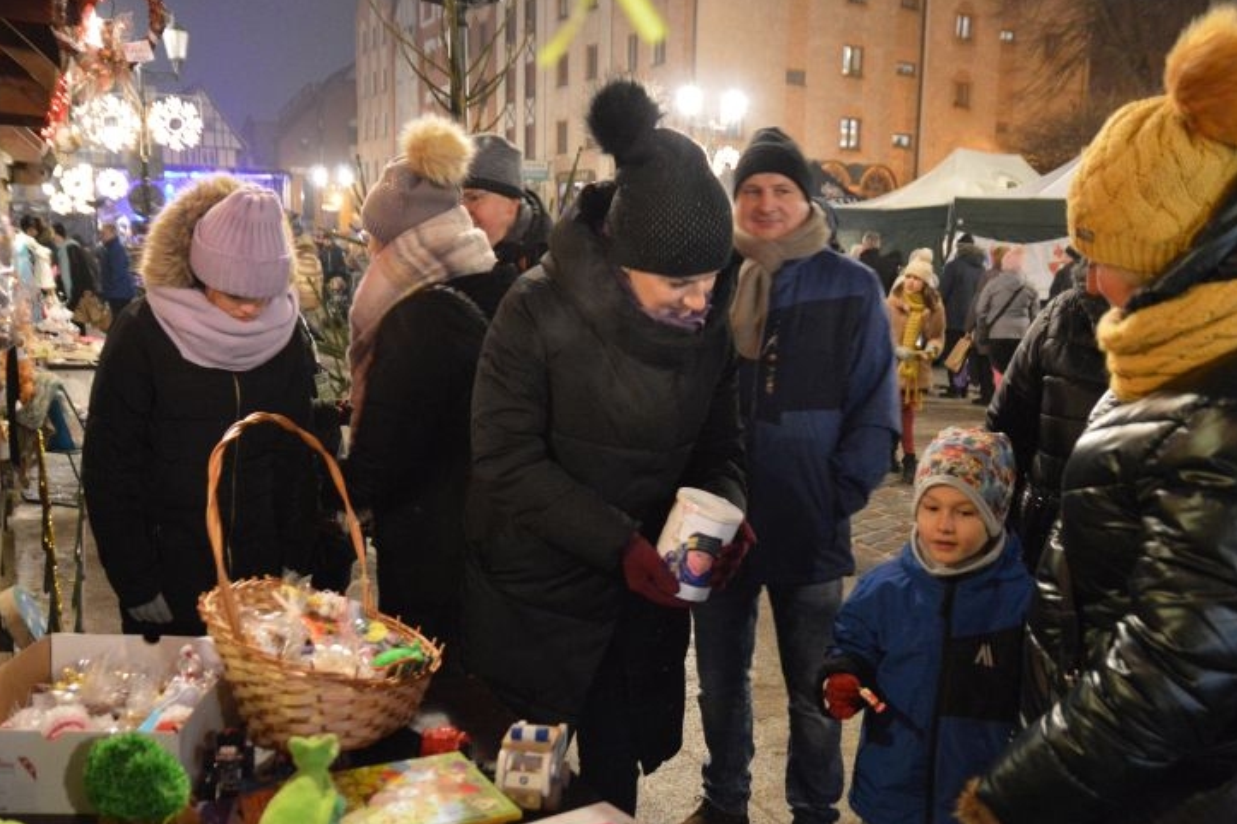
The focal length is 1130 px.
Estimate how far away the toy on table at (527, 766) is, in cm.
193.8
